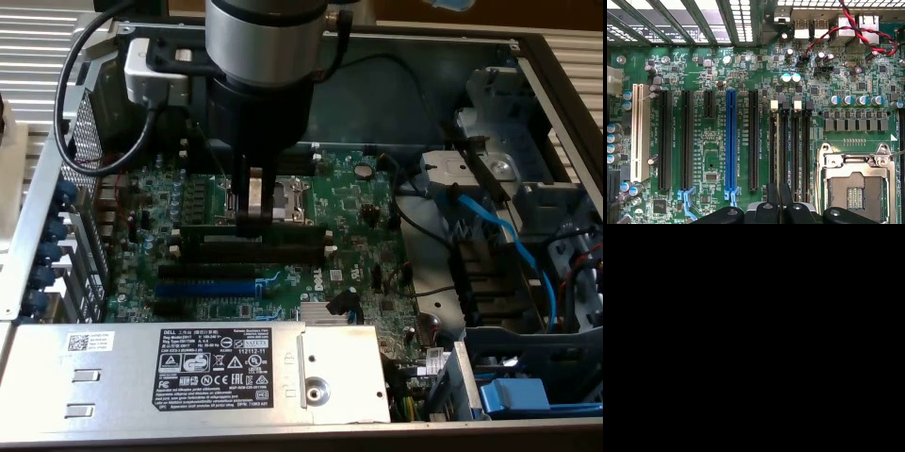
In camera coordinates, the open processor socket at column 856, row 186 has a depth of 20 cm.
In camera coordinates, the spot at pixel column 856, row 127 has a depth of 20 cm.
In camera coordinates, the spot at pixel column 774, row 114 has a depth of 20 cm.
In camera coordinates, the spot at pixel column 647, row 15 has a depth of 21 cm.
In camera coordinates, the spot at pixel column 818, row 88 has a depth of 20 cm.
